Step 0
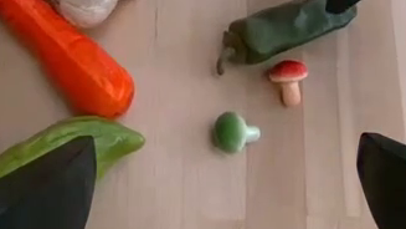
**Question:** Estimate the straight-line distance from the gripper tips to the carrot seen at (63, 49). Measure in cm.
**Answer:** 18.3

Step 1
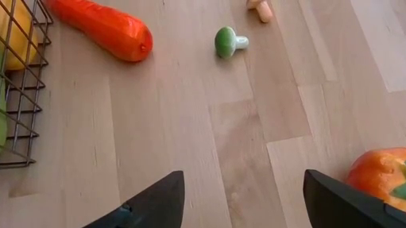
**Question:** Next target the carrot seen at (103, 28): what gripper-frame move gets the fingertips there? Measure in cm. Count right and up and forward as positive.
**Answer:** (-12.2, 7.3, 17.8)

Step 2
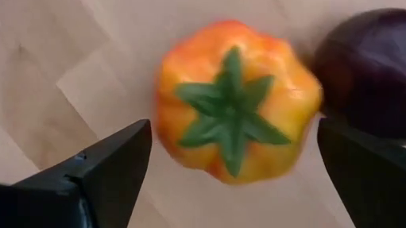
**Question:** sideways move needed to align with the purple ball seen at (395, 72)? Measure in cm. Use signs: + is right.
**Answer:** 6.9

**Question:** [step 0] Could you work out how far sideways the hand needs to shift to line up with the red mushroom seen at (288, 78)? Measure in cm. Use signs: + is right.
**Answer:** 7.0

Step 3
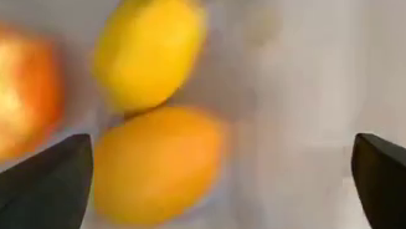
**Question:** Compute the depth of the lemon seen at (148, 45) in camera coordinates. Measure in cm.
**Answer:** 18.0

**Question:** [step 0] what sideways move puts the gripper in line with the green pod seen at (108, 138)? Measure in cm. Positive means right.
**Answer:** -5.7

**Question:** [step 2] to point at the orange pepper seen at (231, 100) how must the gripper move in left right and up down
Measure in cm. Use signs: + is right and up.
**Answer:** (-0.1, 1.7)

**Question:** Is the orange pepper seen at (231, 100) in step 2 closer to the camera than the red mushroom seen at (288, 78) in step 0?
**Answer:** yes

